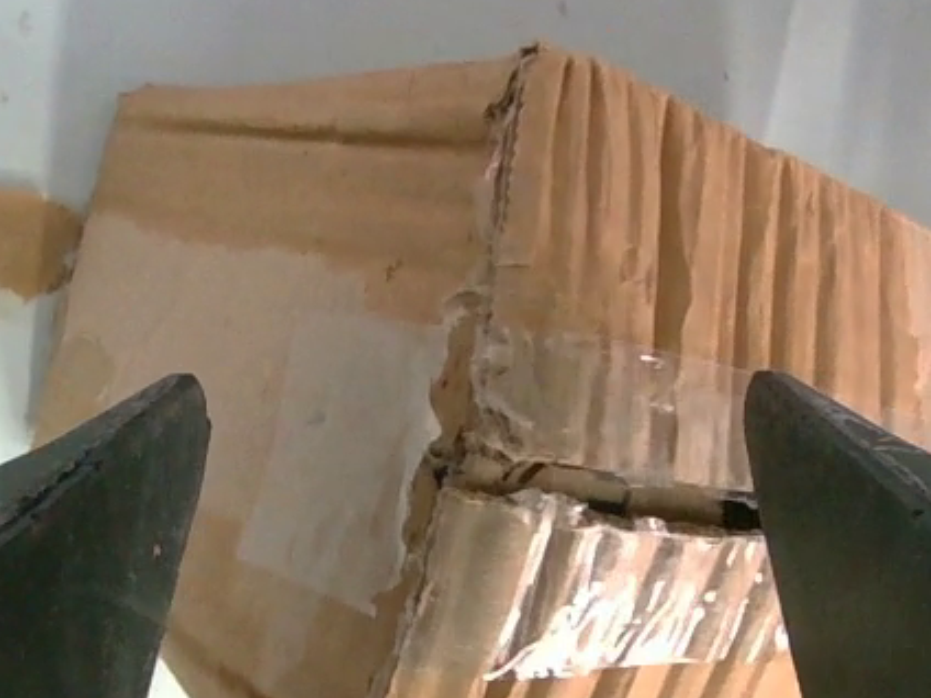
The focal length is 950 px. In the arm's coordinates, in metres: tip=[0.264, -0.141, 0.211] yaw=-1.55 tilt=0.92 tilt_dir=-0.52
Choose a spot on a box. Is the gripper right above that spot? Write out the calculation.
Box: at (473, 266)
Going straight down, the gripper lands at: (474, 393)
Gap right in the picture: about 0.003 m
Gap up in the picture: about 0.019 m
Picture right, in the arm's axes = (cos(yaw), sin(yaw)) = (cos(-1.55), sin(-1.55)) = (0.021, -1.000)
Picture up, in the arm's axes = (-sin(yaw), cos(yaw)) = (1.000, 0.021)
Move = gap right * picture right + gap up * picture up = 0.003 * (0.021, -1.000) + 0.019 * (1.000, 0.021) = (0.019, -0.003) m
Goal = tip + move = (0.264, -0.141) + (0.019, -0.003) = (0.283, -0.144) m
Distance to move = sqrt(0.019^2 + (-0.003)^2) = 0.019 m
Lined up (within 0.02 m)? 0.019 < 0.02, so yes
